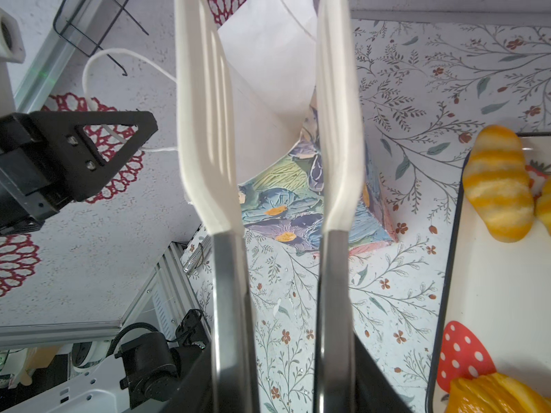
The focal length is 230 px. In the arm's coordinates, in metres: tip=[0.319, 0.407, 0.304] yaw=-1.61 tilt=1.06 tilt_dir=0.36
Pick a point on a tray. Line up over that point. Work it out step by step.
Tray: pixel (516, 286)
Where the gripper would land: (405, 327)
Gap right in the image ≈ 0.123 m
Gap up in the image ≈ 0.037 m
Image right, in the arm's axes = (cos(yaw), sin(yaw)) = (cos(-1.61), sin(-1.61)) = (-0.039, -0.999)
Image up, in the arm's axes = (-sin(yaw), cos(yaw)) = (0.999, -0.039)
Move = gap right × image right + gap up × image up = 0.123 × (-0.039, -0.999) + 0.037 × (0.999, -0.039) = (0.032, -0.124) m
Target = tip + move = (0.319, 0.407) + (0.032, -0.124) = (0.351, 0.283) m
Distance to move = √(0.032² + (-0.124)²) = 0.128 m
Lined up to begin with (within 0.02 m)? 0.128 ≥ 0.02, so no
